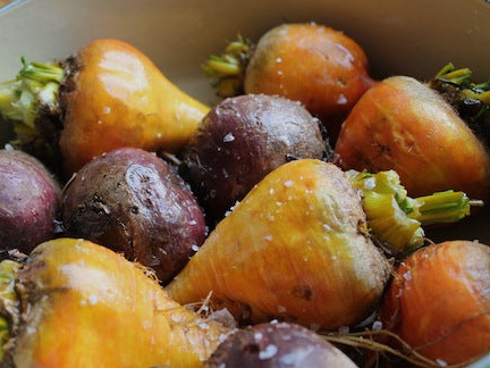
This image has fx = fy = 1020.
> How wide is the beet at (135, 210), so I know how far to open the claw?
Approximately 6.0cm.
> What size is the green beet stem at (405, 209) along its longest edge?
It comes to about 4.9cm.
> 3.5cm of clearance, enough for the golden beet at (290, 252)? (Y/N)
N.
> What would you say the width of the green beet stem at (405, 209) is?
Looks like 3.0cm.
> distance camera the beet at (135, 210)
Estimated at 42.7cm.
